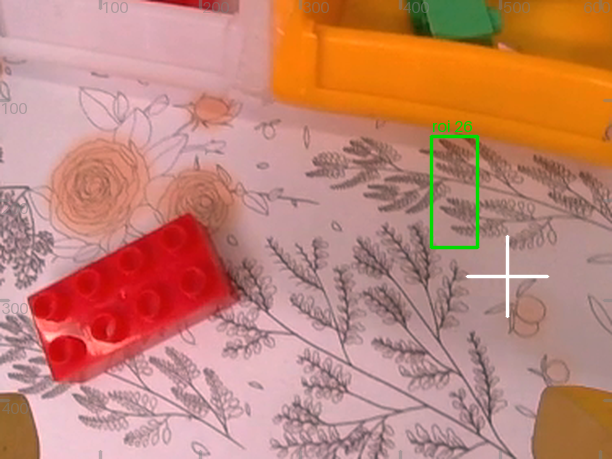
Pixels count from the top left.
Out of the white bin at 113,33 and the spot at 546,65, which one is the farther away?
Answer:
the white bin at 113,33
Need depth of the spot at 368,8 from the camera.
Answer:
about 0.240 m
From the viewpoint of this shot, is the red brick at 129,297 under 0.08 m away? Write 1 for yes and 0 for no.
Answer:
0
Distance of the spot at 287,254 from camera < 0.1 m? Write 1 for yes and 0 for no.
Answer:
0
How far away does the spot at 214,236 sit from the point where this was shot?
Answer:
about 0.231 m
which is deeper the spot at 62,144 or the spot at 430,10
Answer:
the spot at 62,144
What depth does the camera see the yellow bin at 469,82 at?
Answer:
about 0.190 m
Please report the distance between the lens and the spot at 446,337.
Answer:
about 0.212 m
